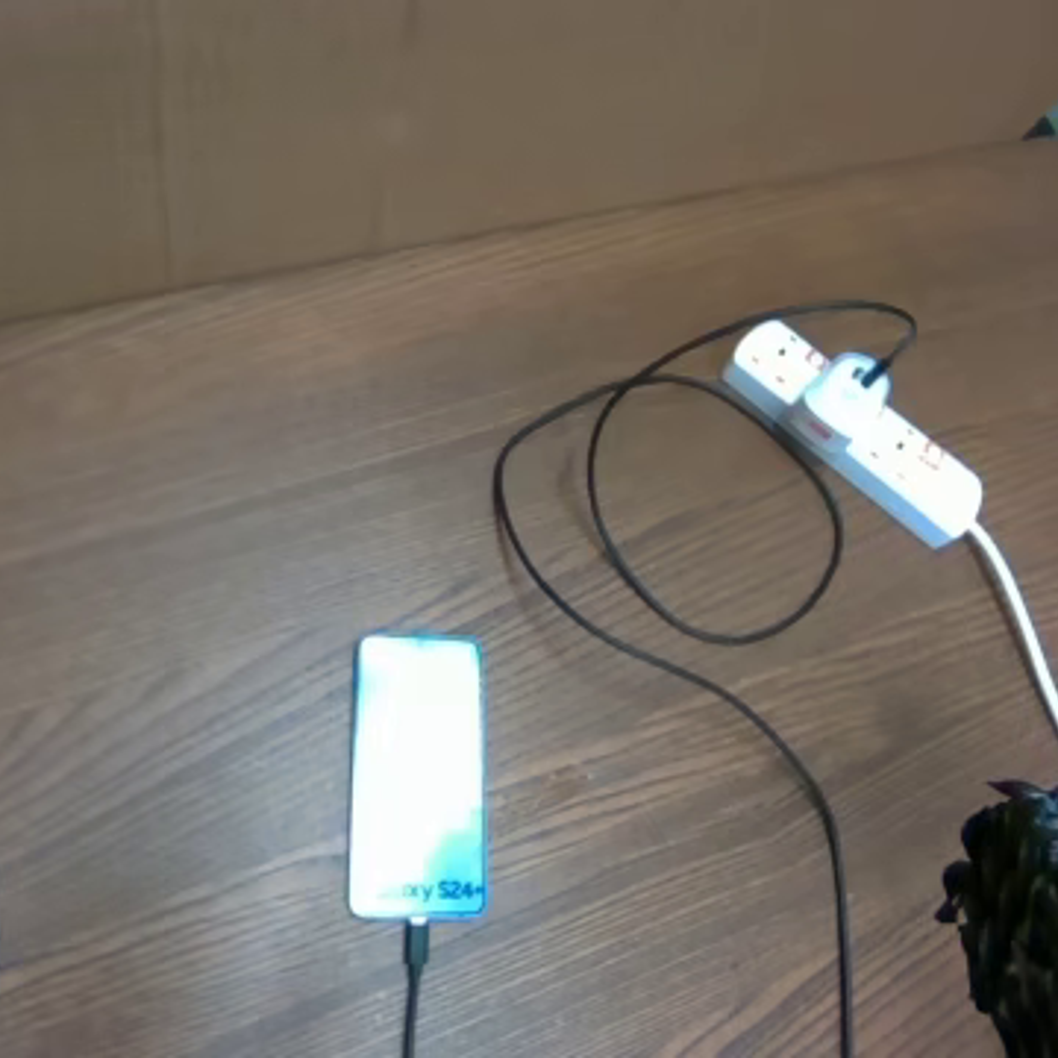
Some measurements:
Query: the phone at (418, 794) how wide
Result: ~2.9 inches
Query: Give an estimate of the overall length of the phone at (418, 794).
Result: ~6.2 inches
Query: Work out how far the phone at (418, 794) is from the camera's viewpoint.
Result: ~21.3 inches
